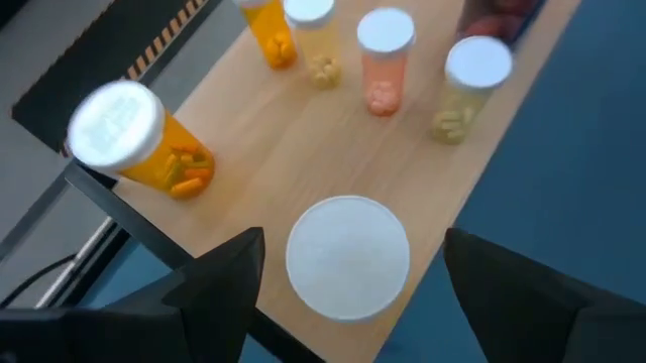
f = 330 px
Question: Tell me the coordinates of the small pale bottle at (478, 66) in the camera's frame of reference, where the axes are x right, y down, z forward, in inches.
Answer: [2.6, -2.0, 5.5]

